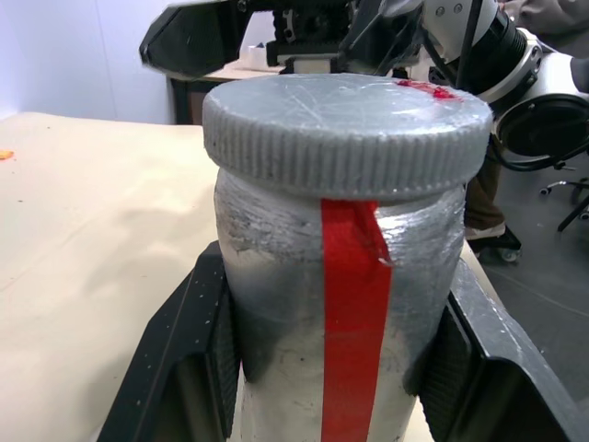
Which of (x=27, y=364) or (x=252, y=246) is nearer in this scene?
(x=252, y=246)

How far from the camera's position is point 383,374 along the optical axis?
0.210 feet

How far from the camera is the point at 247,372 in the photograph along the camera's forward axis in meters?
0.076

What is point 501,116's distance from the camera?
286 millimetres

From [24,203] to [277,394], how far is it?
1.476ft

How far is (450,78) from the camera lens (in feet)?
0.857

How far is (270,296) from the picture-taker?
0.196 feet

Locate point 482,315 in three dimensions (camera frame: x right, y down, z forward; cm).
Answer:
(3.3, 1.6, 6.2)

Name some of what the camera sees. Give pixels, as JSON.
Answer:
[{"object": "lid", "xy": [345, 115]}]

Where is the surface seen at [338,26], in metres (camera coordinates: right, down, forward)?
(0.020, -0.092, 0.168)

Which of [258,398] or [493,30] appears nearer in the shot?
[258,398]

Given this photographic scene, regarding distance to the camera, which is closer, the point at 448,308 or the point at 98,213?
the point at 448,308

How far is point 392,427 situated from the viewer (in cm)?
7.4

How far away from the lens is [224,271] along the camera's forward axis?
0.233 ft

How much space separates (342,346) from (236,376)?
0.027 metres

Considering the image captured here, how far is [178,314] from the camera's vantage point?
0.063 metres

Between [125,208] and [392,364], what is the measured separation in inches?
15.54

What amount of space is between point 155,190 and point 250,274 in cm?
42.1
